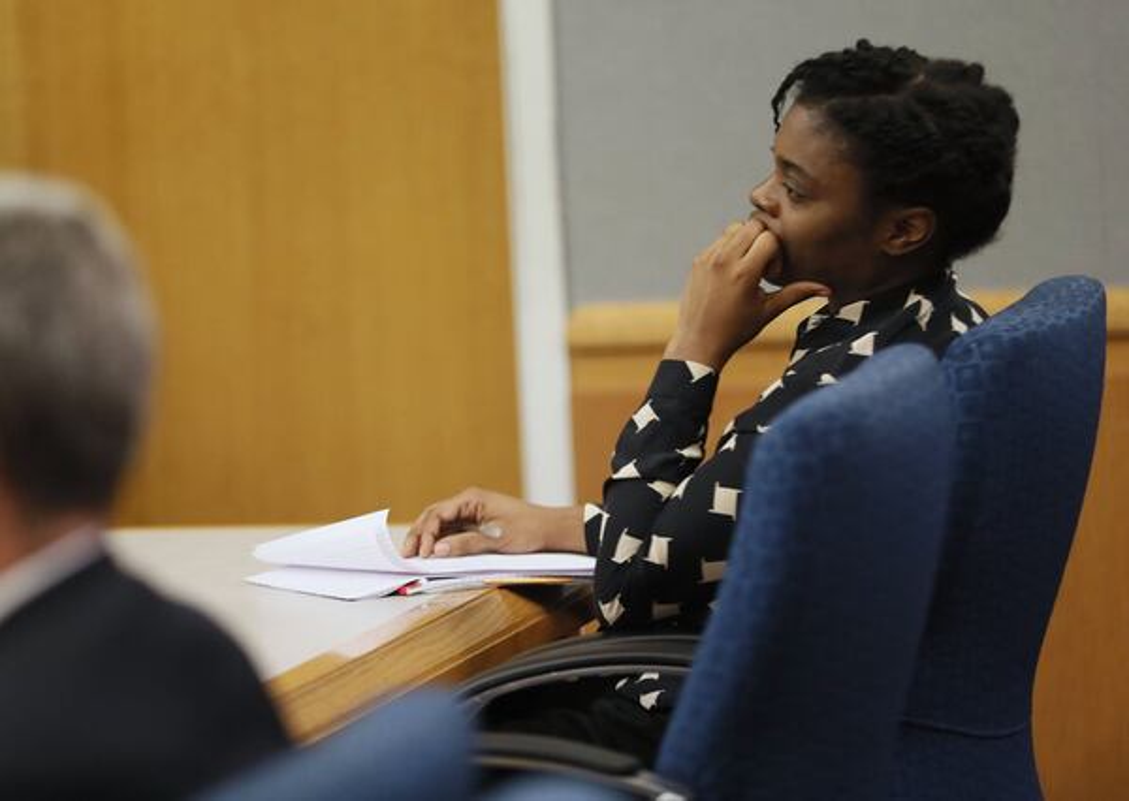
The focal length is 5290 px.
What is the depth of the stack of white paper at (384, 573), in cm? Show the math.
Opposite edges: (252, 584), (572, 553)
Actual size ≈ 30.0 cm
Size in pixels = √((572 - 252)² + (584 - 553)²) = 321 px
Depth = focal length × actual size / size in pixels = 5290 × 30.0 / 321 = 494.4 cm
